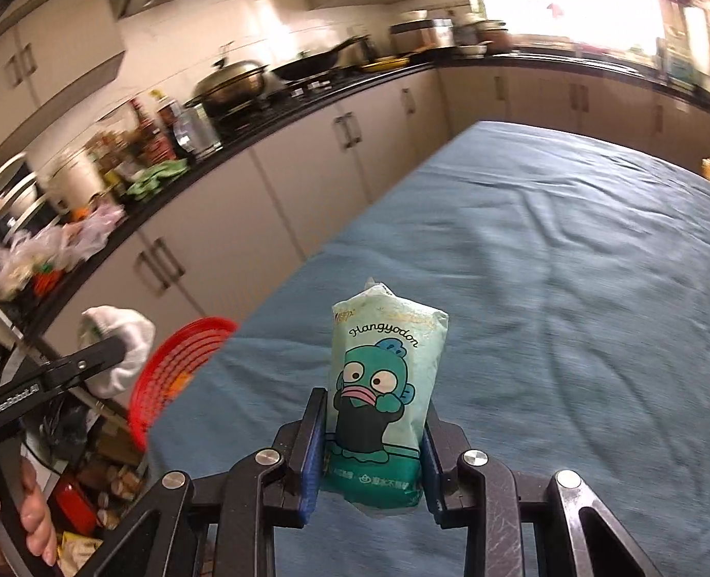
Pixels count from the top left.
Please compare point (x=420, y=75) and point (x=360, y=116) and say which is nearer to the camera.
Point (x=360, y=116).
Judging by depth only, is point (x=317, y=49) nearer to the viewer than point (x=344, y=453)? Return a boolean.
False
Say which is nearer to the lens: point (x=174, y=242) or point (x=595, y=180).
Point (x=595, y=180).
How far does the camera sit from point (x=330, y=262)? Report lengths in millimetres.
298 mm.
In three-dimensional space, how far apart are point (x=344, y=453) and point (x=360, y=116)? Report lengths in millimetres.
1227 mm.
